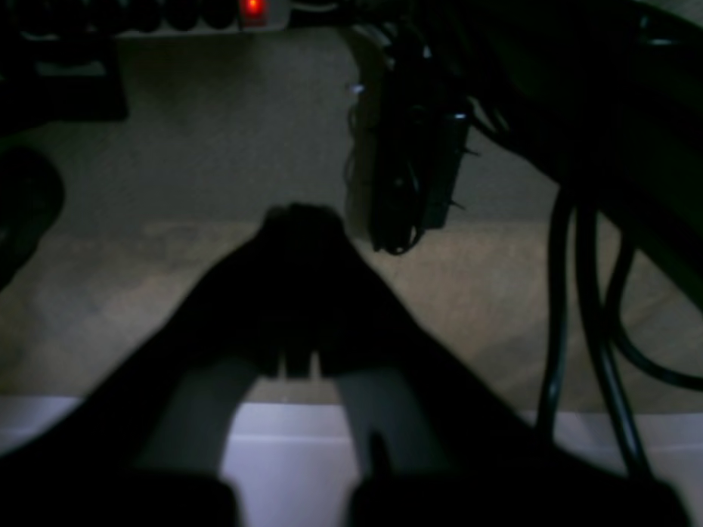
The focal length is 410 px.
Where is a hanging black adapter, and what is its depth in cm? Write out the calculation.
Pixel: (416, 156)
Endpoints: (376, 141), (466, 151)
Apparent size = sqrt((466 - 376)^2 + (151 - 141)^2) = 91 px
True size: about 12.0 cm
Depth = focal length * true size / apparent size = 410 * 12.0 / 91 = 54.1 cm
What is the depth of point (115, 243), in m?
0.784
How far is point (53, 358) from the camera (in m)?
0.998
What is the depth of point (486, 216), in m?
0.701
